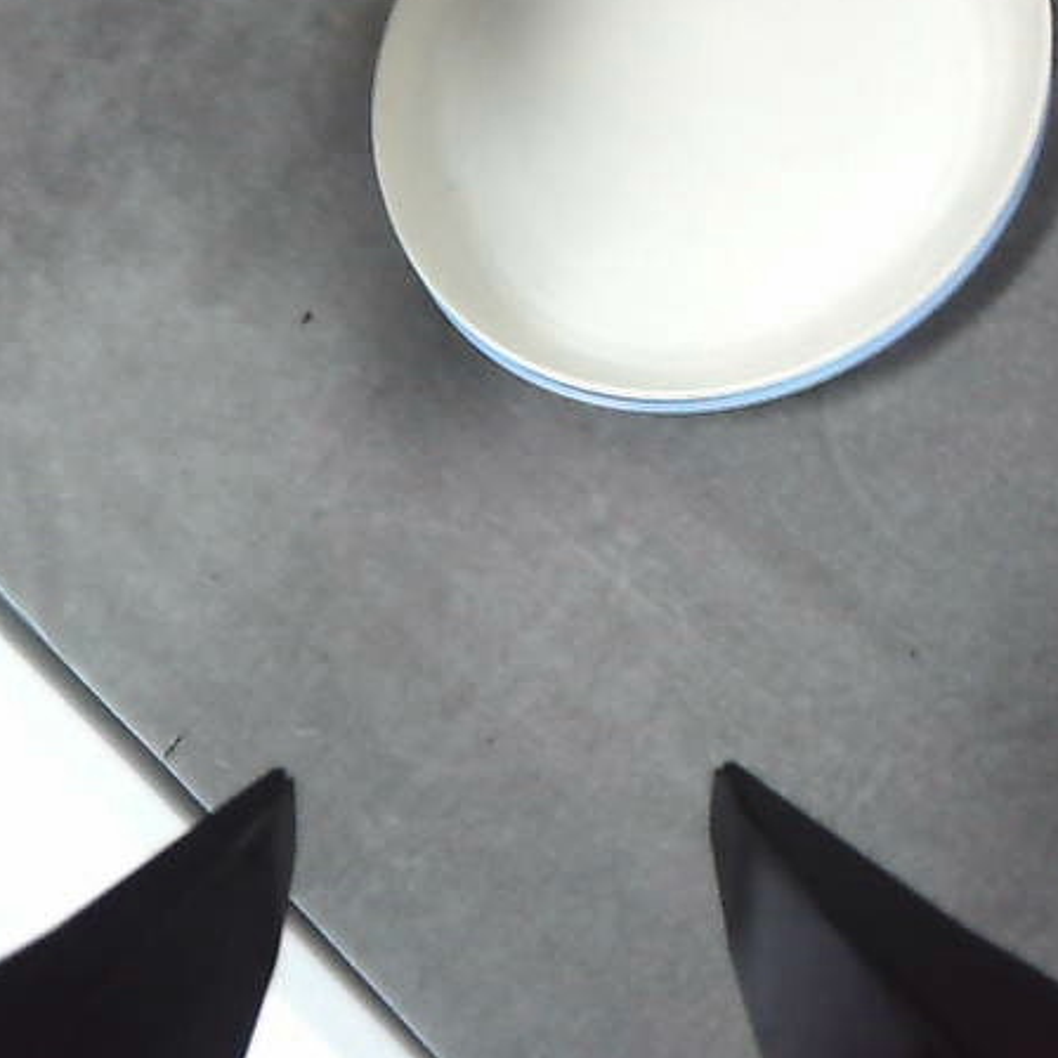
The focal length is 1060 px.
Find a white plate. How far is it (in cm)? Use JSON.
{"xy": [681, 197], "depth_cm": 34.2}
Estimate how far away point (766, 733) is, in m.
0.306
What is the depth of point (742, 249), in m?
0.331
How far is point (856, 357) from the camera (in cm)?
30.3
